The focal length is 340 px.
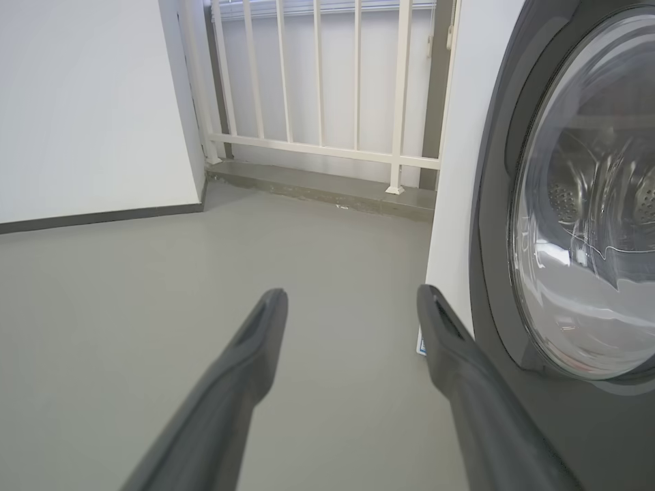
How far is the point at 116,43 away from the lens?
116.3 centimetres

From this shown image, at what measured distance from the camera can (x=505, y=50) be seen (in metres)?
0.388

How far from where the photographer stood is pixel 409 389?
2.145ft

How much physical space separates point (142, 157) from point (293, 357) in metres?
1.063

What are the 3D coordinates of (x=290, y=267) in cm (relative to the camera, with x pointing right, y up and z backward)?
(-11.3, -6.9, -106.8)

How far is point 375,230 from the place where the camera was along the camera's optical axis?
4.149 ft

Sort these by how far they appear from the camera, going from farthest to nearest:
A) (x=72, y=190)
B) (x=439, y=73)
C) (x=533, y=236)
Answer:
(x=72, y=190) → (x=439, y=73) → (x=533, y=236)

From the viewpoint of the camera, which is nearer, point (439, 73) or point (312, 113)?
point (439, 73)

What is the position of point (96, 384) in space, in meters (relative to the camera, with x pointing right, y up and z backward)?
(-0.467, -0.281, -0.720)

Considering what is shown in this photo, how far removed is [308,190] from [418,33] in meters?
0.738

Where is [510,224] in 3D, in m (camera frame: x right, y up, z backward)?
(0.262, 0.030, -0.464)

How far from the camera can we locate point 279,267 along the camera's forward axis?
3.517 feet

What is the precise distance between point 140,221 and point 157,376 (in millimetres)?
894

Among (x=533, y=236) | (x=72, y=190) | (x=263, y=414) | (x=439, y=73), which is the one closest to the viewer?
(x=533, y=236)

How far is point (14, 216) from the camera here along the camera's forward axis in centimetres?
137.7

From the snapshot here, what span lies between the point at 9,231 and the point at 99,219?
331 mm

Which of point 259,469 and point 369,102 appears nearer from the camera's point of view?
point 259,469

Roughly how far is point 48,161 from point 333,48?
3.749ft

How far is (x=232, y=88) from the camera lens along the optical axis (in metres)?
1.573

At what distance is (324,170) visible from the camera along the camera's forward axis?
5.271 feet

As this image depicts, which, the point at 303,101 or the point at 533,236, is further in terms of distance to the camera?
the point at 303,101

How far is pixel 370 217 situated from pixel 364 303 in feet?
1.812

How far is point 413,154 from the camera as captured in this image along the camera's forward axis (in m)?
1.288
